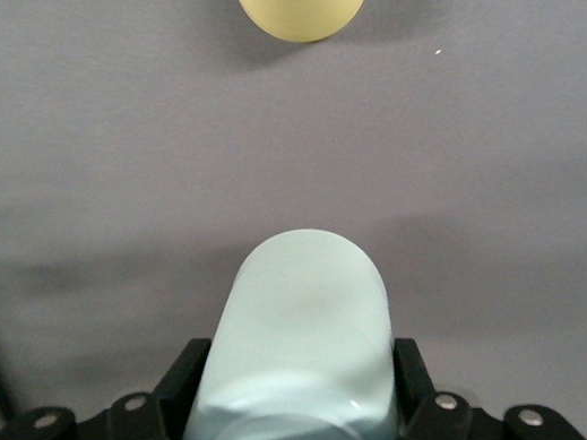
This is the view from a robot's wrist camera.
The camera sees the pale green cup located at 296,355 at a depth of 11.7 centimetres.
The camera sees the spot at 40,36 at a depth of 25.3 centimetres.
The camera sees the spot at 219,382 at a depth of 11.6 centimetres.
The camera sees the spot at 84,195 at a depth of 27.7 centimetres.
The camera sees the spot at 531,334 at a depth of 28.8 centimetres.
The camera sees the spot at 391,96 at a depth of 25.1 centimetres.
